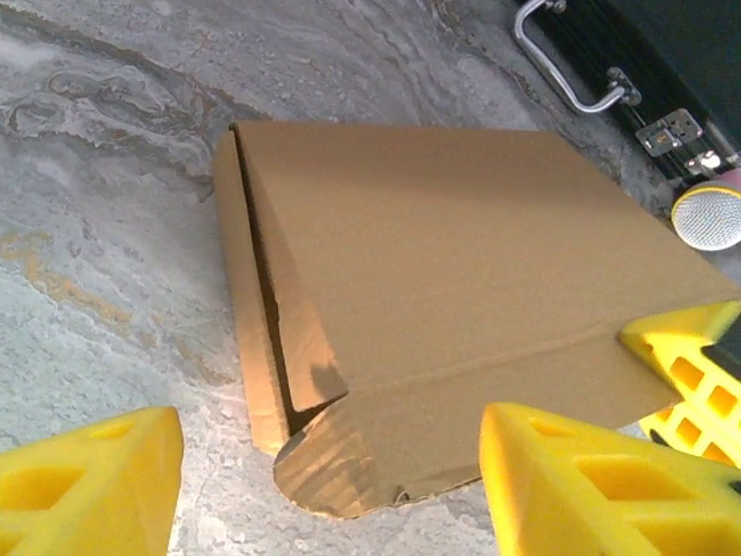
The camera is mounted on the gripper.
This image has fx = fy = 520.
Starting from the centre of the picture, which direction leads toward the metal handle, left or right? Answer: Right.
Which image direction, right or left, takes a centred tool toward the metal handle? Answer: Right.
